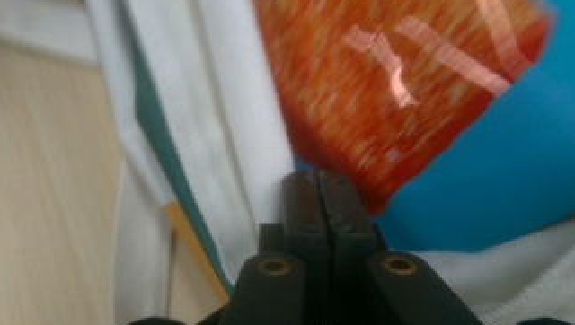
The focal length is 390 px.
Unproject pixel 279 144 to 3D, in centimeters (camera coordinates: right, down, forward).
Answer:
(-0.2, -0.4, 9.9)

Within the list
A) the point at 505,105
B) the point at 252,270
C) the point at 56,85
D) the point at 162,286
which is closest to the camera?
the point at 252,270

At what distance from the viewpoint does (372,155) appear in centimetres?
10.4

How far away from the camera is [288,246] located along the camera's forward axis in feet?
0.254

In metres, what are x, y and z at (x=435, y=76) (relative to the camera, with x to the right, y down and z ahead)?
(0.036, -0.021, 0.097)

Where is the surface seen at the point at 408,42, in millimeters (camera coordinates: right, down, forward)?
(30, -30, 100)

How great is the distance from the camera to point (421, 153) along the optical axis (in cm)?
10.2

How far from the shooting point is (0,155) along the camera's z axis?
173 millimetres

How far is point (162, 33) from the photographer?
0.106m

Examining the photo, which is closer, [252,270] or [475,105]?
[252,270]

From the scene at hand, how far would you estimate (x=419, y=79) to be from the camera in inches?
3.89

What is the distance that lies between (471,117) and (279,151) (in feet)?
0.155

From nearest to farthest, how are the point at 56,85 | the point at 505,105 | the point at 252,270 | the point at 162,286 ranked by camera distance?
the point at 252,270, the point at 505,105, the point at 162,286, the point at 56,85

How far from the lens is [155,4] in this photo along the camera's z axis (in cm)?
10.4

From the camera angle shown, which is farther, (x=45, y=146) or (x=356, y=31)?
(x=45, y=146)

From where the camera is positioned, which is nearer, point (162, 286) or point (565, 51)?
point (565, 51)

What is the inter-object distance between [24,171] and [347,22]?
0.509 feet

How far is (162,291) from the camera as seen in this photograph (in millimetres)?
160

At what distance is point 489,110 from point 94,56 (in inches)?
6.73

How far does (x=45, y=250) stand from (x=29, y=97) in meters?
0.072

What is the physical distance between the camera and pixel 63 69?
183mm

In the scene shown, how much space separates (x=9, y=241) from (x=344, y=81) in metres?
0.158
